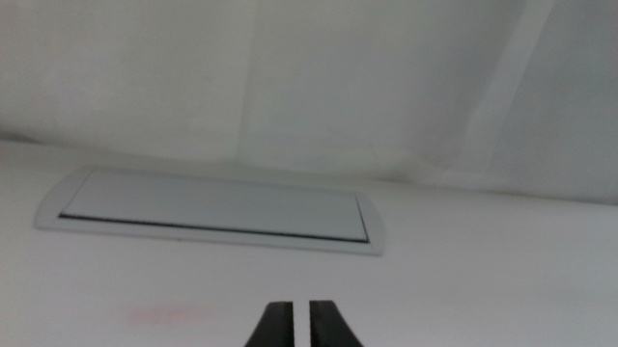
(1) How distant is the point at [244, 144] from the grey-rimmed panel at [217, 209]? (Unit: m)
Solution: 0.115
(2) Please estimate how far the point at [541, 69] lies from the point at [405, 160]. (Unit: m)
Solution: 0.187
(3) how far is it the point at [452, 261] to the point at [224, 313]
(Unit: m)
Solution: 0.229
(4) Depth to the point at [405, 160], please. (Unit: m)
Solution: 0.559
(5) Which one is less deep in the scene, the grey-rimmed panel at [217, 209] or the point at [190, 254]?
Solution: point at [190, 254]
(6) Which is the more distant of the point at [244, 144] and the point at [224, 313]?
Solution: point at [244, 144]
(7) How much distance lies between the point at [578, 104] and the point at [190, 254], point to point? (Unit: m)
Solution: 0.498
